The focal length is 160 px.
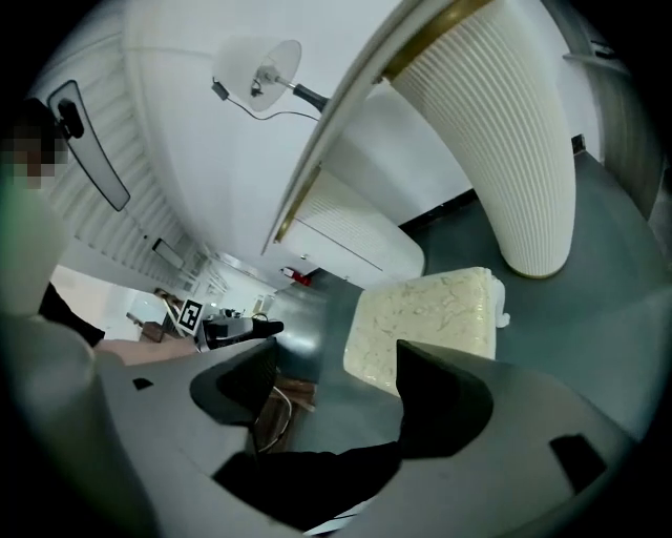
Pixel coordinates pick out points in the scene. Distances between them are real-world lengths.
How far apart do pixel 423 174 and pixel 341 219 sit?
0.487 meters

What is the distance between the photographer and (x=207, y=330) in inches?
8.60

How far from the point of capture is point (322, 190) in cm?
53.5

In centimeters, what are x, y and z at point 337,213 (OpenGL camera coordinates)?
(0.1, 19.3, -57.1)

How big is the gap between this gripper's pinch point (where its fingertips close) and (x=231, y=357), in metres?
0.066

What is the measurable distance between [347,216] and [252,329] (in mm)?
492

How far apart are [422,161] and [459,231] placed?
0.395 m

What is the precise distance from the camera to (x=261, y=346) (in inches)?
2.73

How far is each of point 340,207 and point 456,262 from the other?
0.594 metres

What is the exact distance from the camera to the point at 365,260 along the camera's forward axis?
0.669 meters

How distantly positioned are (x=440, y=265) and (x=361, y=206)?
19.50 inches

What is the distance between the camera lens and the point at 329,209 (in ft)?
1.828

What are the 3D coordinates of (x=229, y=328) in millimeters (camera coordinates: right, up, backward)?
(-175, -102, -220)

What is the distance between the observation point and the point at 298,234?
587 millimetres

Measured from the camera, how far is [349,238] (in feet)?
2.006

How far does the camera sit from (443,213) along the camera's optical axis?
0.799m

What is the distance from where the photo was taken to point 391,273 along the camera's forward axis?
0.722 meters

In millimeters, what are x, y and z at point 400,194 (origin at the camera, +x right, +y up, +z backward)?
(341, 383, -781)

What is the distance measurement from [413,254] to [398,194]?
33.4 cm
